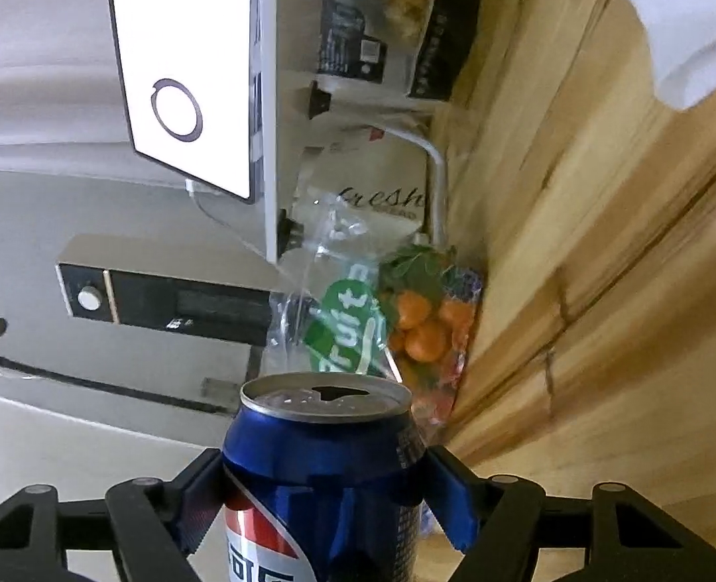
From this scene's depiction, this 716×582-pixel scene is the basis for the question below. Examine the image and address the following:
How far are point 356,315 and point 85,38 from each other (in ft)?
2.189

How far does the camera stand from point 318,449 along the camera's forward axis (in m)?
0.106

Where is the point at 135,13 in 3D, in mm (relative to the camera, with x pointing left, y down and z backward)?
(186, -248, -348)

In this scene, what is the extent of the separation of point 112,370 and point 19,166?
0.507 m

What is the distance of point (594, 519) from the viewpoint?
0.073 metres

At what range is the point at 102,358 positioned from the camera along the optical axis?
78.0 centimetres

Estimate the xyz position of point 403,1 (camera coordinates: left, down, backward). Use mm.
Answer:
(-65, -386, -571)

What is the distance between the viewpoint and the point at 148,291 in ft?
2.130

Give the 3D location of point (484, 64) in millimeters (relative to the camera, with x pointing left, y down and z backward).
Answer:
(-148, -263, -513)

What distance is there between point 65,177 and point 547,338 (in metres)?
1.027

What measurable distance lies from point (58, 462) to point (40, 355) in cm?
20.4

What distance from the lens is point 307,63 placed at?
1.644 ft

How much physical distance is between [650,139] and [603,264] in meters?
0.069

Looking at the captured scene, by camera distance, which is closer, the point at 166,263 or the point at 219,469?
the point at 219,469

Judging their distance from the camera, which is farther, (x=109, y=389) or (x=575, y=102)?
(x=109, y=389)

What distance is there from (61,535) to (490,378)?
0.341m

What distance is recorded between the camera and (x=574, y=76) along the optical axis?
28.0cm

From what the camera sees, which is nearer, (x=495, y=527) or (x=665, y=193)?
(x=495, y=527)

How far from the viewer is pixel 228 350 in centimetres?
82.2

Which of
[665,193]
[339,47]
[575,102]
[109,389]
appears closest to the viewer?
[665,193]

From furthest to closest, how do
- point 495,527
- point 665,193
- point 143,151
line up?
point 143,151, point 665,193, point 495,527

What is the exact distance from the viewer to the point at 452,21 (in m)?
0.562

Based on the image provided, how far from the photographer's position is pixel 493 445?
1.096 ft
